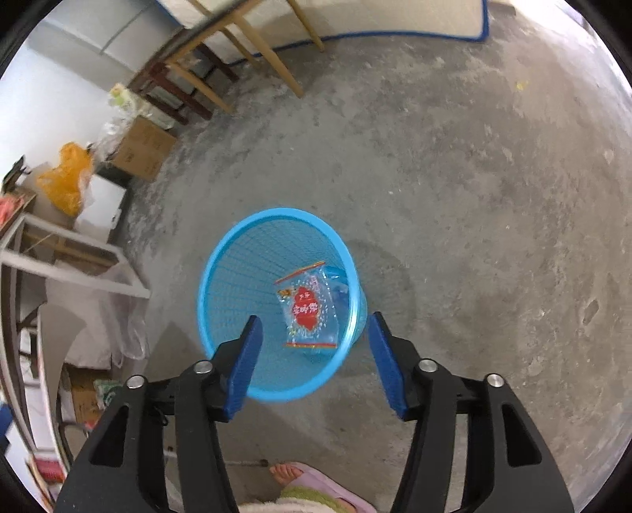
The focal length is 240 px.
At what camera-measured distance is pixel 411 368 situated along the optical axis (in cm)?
7.6

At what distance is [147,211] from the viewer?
985 millimetres

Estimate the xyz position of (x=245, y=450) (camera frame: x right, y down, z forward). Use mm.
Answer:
(-176, 500, 480)

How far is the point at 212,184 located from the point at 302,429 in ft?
2.499

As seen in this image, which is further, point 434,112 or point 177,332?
point 177,332

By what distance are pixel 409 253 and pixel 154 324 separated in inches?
34.45

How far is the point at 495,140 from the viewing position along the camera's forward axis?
374 mm

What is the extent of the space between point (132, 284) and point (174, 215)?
338 mm

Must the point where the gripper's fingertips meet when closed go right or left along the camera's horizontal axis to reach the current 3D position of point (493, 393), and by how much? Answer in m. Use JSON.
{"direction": "right", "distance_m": 0.060}

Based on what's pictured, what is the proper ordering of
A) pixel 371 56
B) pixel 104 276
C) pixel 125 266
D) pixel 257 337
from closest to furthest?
pixel 257 337, pixel 371 56, pixel 104 276, pixel 125 266

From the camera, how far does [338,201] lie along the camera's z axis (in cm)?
51.5

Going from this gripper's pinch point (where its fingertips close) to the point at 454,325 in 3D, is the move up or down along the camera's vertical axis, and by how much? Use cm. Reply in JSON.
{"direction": "down", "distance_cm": 7.5}

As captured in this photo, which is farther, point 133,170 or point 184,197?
point 133,170

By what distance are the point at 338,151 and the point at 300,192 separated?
139 millimetres

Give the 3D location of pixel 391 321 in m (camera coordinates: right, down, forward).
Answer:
(0.141, 0.108, 0.412)

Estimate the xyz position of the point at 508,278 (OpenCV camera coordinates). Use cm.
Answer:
(34.6, 3.1, 32.6)

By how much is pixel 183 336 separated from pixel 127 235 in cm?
83.2

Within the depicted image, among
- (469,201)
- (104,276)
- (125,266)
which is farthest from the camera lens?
(125,266)

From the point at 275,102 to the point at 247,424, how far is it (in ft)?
3.252

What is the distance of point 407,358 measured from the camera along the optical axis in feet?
0.268

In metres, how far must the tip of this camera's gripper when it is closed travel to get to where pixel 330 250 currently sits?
0.204

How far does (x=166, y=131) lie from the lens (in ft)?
3.437

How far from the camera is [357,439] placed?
14.93 inches

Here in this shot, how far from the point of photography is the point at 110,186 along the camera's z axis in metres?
1.024

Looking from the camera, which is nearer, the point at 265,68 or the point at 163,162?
the point at 265,68

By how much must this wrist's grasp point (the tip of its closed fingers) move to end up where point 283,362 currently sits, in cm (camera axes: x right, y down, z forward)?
(-4.8, 12.9, 24.3)

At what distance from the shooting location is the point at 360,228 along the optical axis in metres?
0.478
